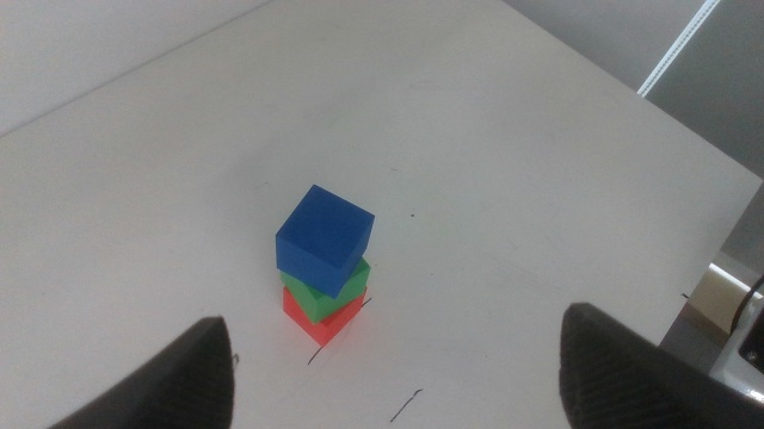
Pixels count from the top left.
Robot, how far forward along the gripper's pointing direction is the blue cube at column 322, row 236 from your fingertips (millimeters)?
Answer: about 240 mm
Is the gripper's aim off the blue cube at column 322, row 236 by no more than 50 mm? Write 1 for yes and 0 for no.
Answer: 0
Give the depth of the green cube at column 316, row 303 relative to the camera. Answer in millimeters.
Answer: about 408 mm
On which side, left or right, of the fingers is the green cube at column 316, row 303?
Answer: left
